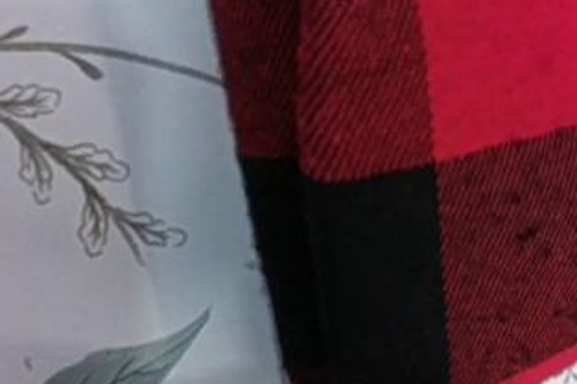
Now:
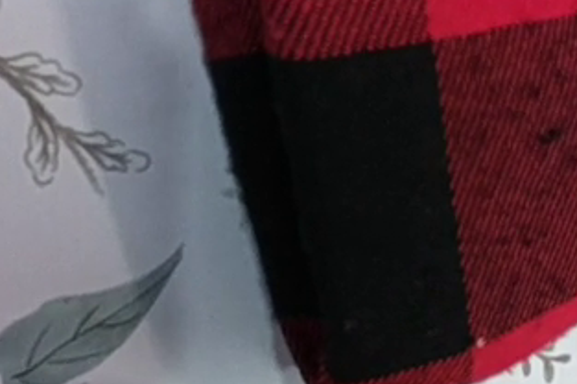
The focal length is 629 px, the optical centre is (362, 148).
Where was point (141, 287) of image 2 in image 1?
[173, 341]
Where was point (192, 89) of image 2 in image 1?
[224, 177]
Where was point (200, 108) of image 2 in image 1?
[230, 193]
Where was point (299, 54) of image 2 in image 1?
[328, 177]
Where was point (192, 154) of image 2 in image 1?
[222, 232]
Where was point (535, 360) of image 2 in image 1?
out of view
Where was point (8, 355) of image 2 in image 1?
out of view
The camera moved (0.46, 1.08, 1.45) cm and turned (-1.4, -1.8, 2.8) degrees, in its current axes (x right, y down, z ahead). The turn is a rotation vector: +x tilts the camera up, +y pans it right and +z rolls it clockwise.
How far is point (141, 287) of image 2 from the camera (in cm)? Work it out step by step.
Same point in image 1: (173, 341)
Lens distortion: too large to triangulate
Estimated depth ≈ 8.1 cm
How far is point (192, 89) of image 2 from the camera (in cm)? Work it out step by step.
Same point in image 1: (224, 177)
Lens distortion: small
Corrected for the turn = (224, 177) rotated by (1.4, 1.8, -2.8) degrees = (246, 168)
Shift in y = 168 - 89 = 79 px
Pixels from centre = 168 - 148 = 20 px
Depth = (focal length * move down - pixels from centre * move ahead) / shift = (629 * 1.08 - 20 * 1.45) / 79 = (679.32 - 29) / 79 = 650.32 / 79 = 8.2 cm
